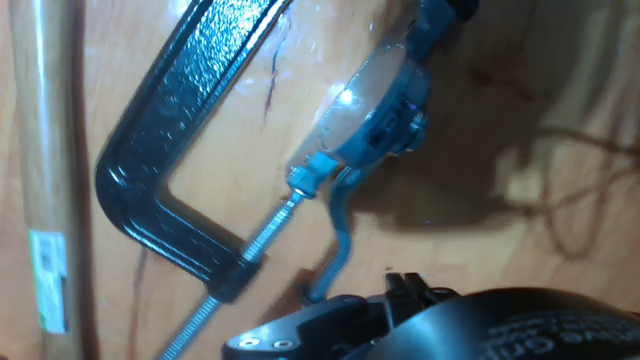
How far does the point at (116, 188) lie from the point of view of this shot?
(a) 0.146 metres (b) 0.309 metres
(b) 0.309 metres
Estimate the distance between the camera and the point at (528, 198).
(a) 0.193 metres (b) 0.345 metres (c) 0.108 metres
(b) 0.345 metres
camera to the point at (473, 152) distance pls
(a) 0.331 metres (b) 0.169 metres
(a) 0.331 metres
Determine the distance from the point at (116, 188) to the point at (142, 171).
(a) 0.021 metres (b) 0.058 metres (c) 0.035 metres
(a) 0.021 metres
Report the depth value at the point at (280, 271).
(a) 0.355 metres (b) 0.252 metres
(a) 0.355 metres
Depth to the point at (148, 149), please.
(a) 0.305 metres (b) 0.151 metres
(a) 0.305 metres
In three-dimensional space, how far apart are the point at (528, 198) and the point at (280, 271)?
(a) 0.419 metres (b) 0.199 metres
(b) 0.199 metres
